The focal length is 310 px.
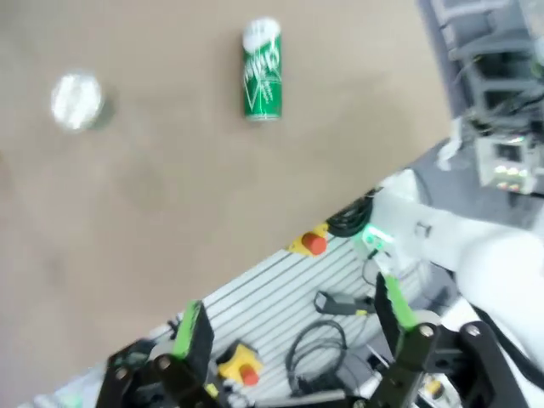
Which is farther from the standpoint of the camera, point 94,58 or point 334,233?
point 334,233

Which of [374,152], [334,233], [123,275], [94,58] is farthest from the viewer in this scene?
[334,233]

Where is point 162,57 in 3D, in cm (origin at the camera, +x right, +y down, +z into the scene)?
(-15.3, -21.5, 35.0)

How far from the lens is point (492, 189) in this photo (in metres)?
2.608

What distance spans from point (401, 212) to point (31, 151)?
704 mm

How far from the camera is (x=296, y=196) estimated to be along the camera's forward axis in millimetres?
488

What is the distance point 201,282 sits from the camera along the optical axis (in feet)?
1.496

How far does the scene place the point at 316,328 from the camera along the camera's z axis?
778 mm

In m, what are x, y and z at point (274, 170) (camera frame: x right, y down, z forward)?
(-0.006, -0.074, 0.461)

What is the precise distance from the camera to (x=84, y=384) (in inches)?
20.65

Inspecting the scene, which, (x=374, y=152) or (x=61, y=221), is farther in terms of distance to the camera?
(x=374, y=152)

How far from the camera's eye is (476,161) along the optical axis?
239.7 cm

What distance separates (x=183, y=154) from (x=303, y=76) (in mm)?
219

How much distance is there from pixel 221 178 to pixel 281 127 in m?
0.119

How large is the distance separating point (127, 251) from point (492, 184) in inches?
117.65

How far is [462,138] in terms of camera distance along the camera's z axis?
2.269 m

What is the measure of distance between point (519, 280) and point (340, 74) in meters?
0.449

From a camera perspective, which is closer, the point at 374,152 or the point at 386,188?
the point at 374,152

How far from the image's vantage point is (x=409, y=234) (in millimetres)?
624

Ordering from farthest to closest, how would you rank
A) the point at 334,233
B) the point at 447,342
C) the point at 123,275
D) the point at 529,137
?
the point at 529,137 → the point at 334,233 → the point at 123,275 → the point at 447,342

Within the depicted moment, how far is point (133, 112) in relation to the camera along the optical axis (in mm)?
354

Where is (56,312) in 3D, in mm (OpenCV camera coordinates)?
(-335, 141, 365)

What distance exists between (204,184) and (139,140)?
0.358 feet
